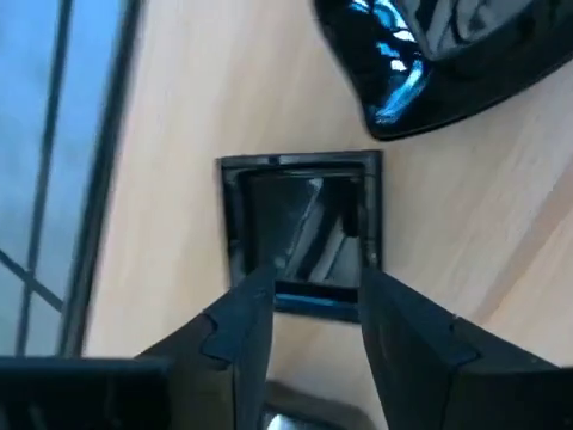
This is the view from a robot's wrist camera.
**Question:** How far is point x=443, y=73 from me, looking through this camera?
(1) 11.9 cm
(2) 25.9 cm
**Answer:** 1

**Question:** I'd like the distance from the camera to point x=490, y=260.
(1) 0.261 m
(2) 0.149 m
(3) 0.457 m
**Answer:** 2

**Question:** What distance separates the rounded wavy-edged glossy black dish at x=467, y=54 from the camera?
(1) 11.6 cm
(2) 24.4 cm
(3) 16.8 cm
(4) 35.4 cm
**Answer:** 1

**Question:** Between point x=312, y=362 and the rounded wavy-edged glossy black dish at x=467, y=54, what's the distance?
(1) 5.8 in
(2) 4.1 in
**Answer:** 1

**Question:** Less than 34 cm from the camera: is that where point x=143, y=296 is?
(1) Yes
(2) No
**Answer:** 1

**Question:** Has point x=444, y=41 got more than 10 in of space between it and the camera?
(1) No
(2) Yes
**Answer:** 1

